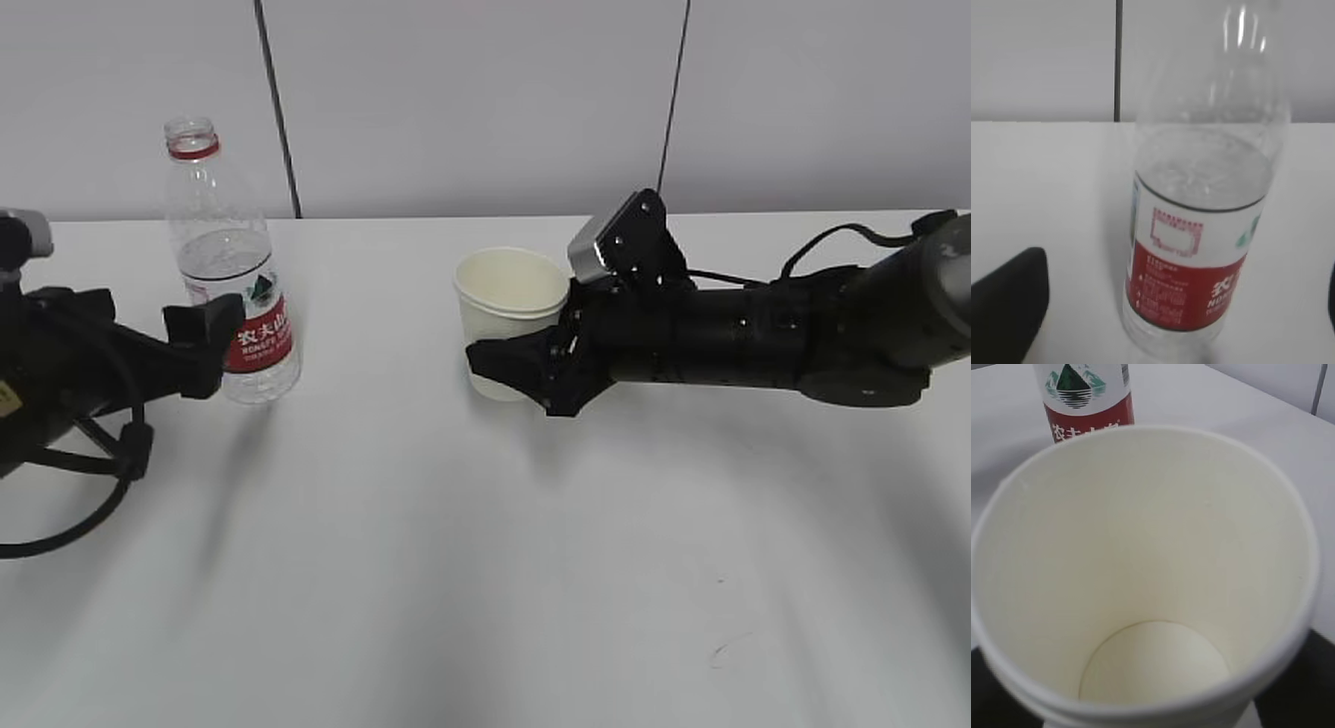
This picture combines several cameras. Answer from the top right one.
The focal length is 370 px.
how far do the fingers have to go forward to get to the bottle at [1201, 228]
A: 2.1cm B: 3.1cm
B

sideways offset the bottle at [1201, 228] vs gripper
0.3cm to the right.

